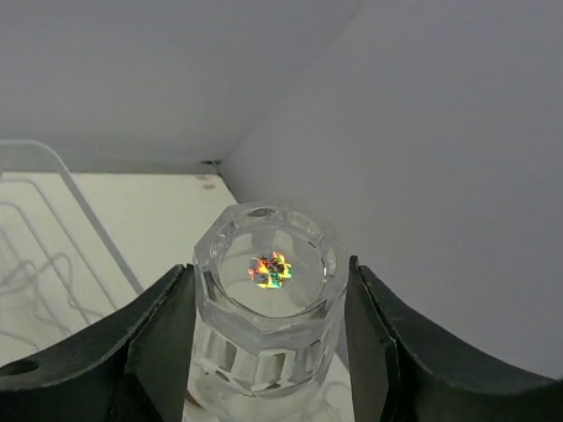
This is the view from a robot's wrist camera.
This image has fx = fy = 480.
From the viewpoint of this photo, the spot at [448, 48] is six hundred seventy-three millimetres away.
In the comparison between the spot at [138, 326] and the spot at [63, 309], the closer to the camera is the spot at [138, 326].
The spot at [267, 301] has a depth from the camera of one hundred thirty-seven millimetres.
